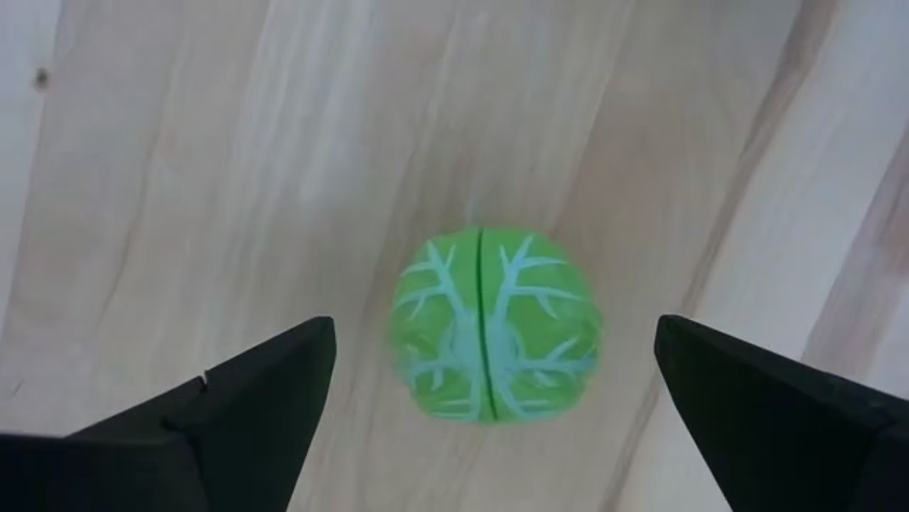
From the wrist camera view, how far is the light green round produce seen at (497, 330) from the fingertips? Distance is 0.017 m.
